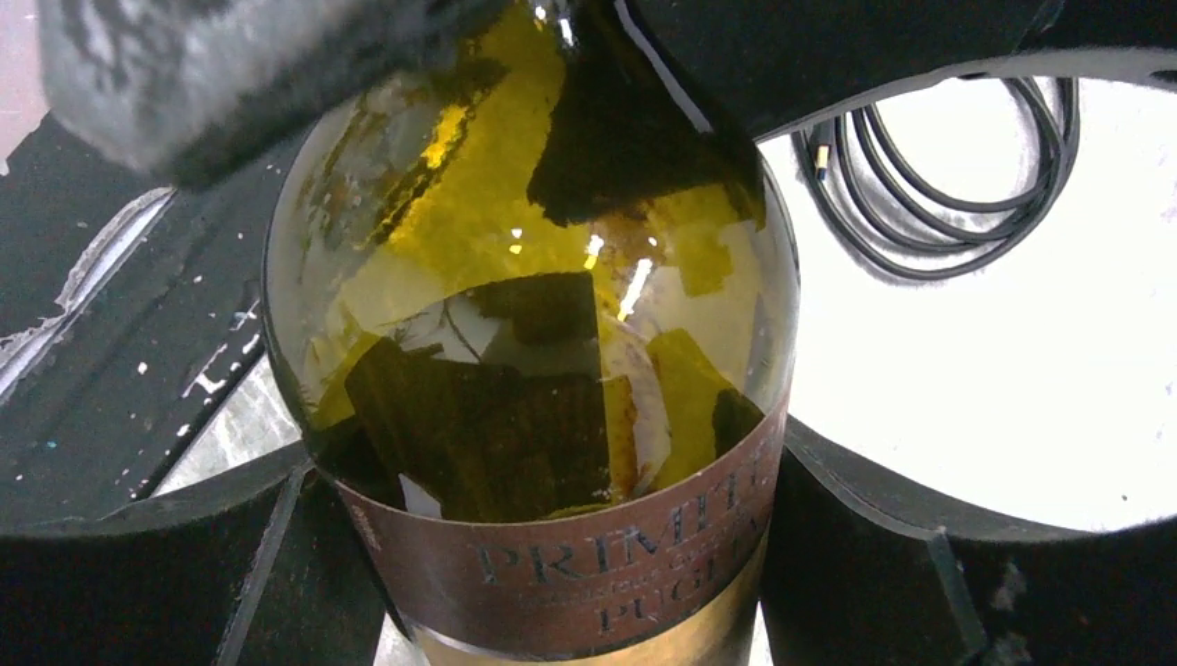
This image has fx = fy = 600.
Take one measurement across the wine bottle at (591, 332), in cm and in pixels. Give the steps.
Physical size ≈ 6.4 cm
Endpoints: (267, 332), (794, 332)
Apparent size = 794 - 267 = 527 px
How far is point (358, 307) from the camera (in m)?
0.06
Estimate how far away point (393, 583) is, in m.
0.08
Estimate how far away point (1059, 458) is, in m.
0.32
